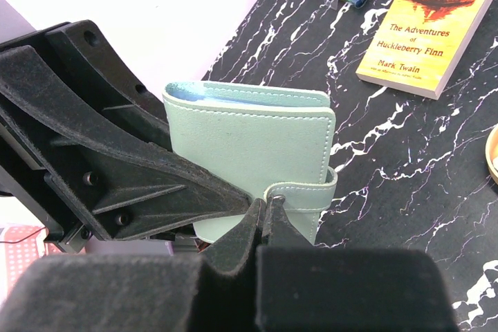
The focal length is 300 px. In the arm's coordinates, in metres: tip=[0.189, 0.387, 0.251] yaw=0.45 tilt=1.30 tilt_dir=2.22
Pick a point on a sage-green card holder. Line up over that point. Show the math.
Sage-green card holder: pixel (252, 131)
Spot straight below the gripper: (398, 244)
Gap right in the image ≈ 0.014 m (measured in the arm's xy plane; from this camera angle, the point appears left of the landing spot)
Gap up in the image ≈ 0.024 m
Image right, in the arm's axes = (cos(yaw), sin(yaw)) = (cos(0.45), sin(0.45)) = (0.900, 0.435)
Image up, in the arm's axes = (-sin(yaw), cos(yaw)) = (-0.435, 0.900)
Move = gap right * image right + gap up * image up = 0.014 * (0.900, 0.435) + 0.024 * (-0.435, 0.900) = (0.002, 0.028) m
Target = tip + move = (0.189, 0.387) + (0.002, 0.028) = (0.191, 0.415) m
Distance to move = sqrt(0.002^2 + 0.028^2) = 0.028 m
Lined up to begin with (within 0.02 m)? 0.028 >= 0.02, so no
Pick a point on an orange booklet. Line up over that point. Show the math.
Orange booklet: pixel (429, 27)
Spot straight below the gripper: (398, 244)
Gap right in the image ≈ 0.078 m
Gap up in the image ≈ 0.238 m
Image right, in the arm's axes = (cos(yaw), sin(yaw)) = (cos(0.45), sin(0.45)) = (0.900, 0.435)
Image up, in the arm's axes = (-sin(yaw), cos(yaw)) = (-0.435, 0.900)
Move = gap right * image right + gap up * image up = 0.078 * (0.900, 0.435) + 0.238 * (-0.435, 0.900) = (-0.033, 0.248) m
Target = tip + move = (0.189, 0.387) + (-0.033, 0.248) = (0.156, 0.635) m
Distance to move = sqrt((-0.033)^2 + 0.248^2) = 0.250 m
Lined up to begin with (within 0.02 m)? 0.250 >= 0.02, so no
